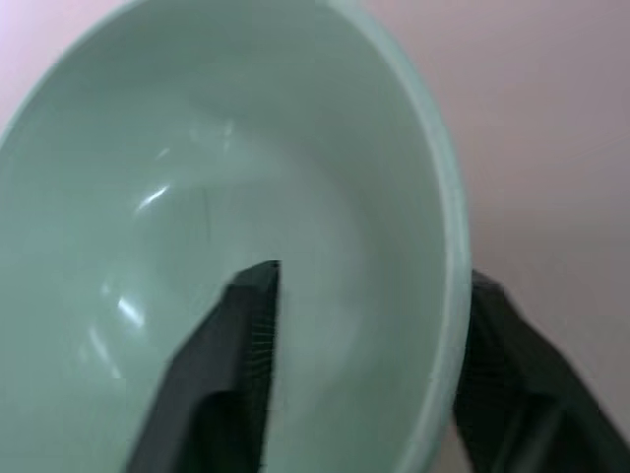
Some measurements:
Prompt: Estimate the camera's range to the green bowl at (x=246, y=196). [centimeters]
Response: 12.6

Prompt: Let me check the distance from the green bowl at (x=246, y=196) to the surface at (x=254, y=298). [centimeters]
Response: 5.7

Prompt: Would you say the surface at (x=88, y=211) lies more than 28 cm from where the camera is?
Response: Nope.

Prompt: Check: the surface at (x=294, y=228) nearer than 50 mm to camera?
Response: Nope.

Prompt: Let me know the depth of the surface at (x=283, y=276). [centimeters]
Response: 11.6

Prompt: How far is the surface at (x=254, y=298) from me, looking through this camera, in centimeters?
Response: 7.6

